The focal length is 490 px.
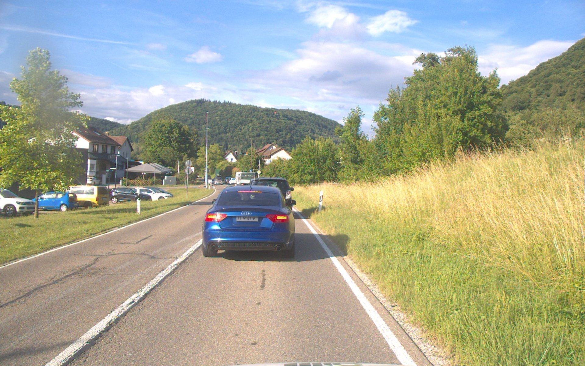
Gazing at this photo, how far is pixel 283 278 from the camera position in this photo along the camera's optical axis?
7746 mm

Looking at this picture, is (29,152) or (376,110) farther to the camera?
(376,110)

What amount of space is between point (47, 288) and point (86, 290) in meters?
0.58

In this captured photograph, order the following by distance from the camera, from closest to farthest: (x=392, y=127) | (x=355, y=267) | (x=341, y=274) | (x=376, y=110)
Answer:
1. (x=341, y=274)
2. (x=355, y=267)
3. (x=392, y=127)
4. (x=376, y=110)

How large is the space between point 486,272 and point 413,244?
3.10 metres

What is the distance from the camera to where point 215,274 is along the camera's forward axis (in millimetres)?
8036

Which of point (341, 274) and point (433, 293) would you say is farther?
point (341, 274)

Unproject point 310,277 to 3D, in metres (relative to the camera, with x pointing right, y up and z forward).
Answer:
(0.21, -1.50, 7.93)

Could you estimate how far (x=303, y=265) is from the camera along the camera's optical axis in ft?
29.8

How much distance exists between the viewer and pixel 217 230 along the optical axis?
29.0ft

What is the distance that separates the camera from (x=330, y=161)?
246 feet

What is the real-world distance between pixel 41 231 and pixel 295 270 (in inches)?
475

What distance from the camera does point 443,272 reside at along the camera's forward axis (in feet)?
22.2

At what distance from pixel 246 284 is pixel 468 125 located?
2455cm

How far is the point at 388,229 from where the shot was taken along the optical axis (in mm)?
13290

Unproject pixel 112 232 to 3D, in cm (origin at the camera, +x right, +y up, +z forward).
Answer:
(-530, -144, 1409)

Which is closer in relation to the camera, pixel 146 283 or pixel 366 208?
pixel 146 283

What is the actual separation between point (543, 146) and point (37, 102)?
21.6 metres

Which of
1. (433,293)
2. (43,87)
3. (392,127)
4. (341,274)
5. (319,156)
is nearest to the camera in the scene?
(433,293)

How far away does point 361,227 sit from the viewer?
1364cm

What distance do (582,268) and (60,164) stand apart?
2378 cm

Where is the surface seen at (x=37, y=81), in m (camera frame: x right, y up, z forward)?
(-12.52, 4.54, 23.74)

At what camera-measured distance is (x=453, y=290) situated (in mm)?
6077
